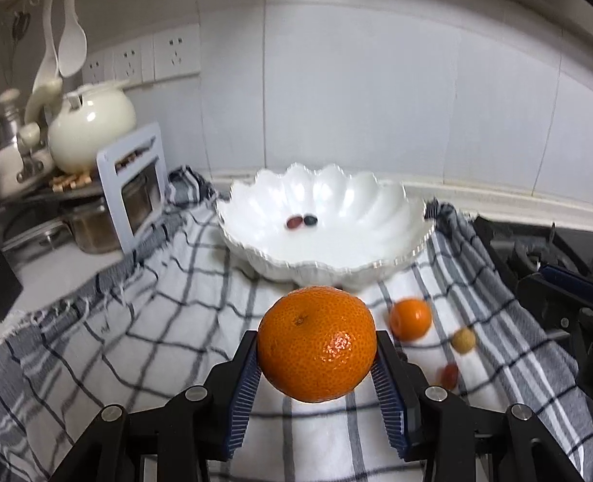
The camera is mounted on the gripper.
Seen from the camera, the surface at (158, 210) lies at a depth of 47.4 cm.
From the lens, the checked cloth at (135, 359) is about 25.7 cm away.
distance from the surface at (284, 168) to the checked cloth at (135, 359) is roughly 39.8 cm
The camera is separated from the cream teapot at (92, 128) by 33.0 cm.
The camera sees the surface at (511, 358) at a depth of 23.4 cm.
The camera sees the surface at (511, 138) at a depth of 46.3 cm.
